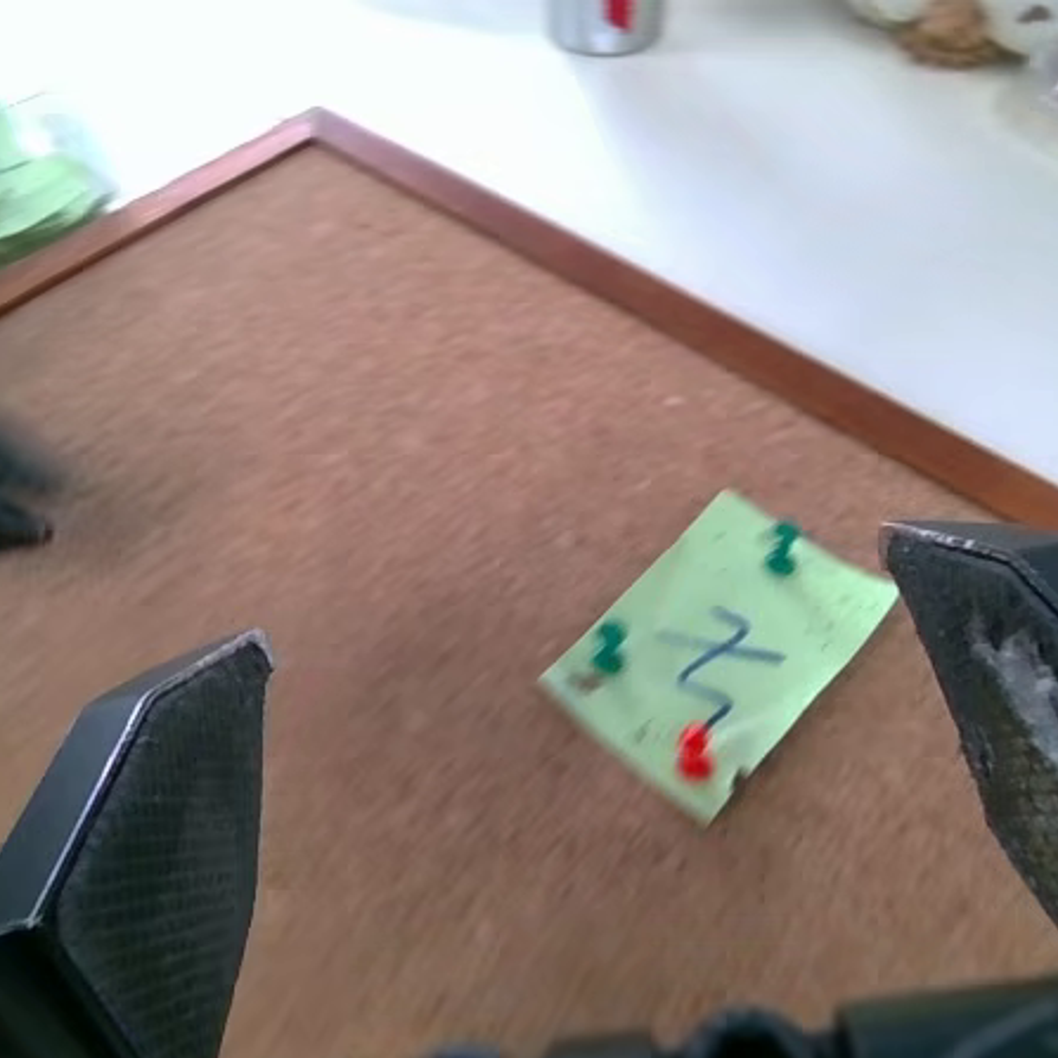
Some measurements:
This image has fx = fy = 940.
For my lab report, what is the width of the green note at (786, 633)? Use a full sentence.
For the green note at (786, 633), the width is 5.1 cm.
